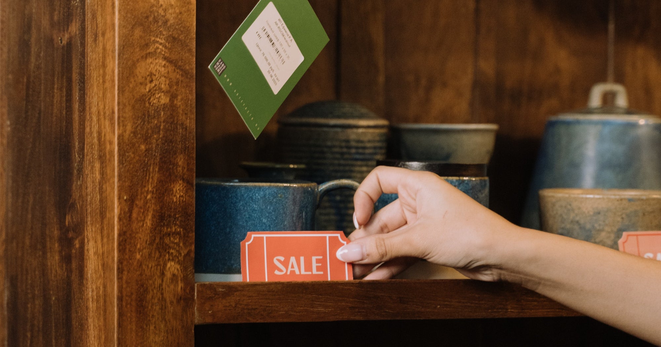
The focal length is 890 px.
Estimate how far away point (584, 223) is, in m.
0.683
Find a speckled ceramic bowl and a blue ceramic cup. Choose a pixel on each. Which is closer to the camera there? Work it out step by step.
Speckled ceramic bowl: at (444, 142), depth: about 78.6 cm
Blue ceramic cup: at (249, 215), depth: about 61.6 cm
Compare the depths: 61.6 < 78.6
Answer: blue ceramic cup
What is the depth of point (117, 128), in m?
0.557
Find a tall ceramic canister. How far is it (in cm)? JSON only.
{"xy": [332, 151], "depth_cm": 75.2}
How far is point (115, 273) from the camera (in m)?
0.559
